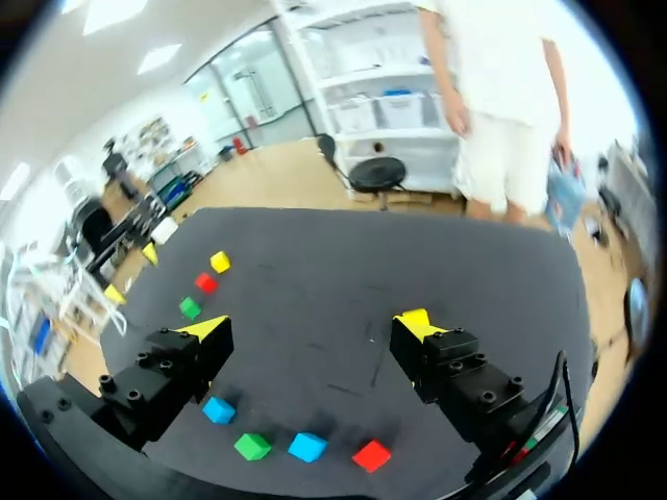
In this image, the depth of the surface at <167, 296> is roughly 1.5 feet.
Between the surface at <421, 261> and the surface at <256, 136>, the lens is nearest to the surface at <421, 261>.
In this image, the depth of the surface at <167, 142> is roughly 11.4 feet.
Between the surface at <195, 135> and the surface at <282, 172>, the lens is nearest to the surface at <282, 172>.
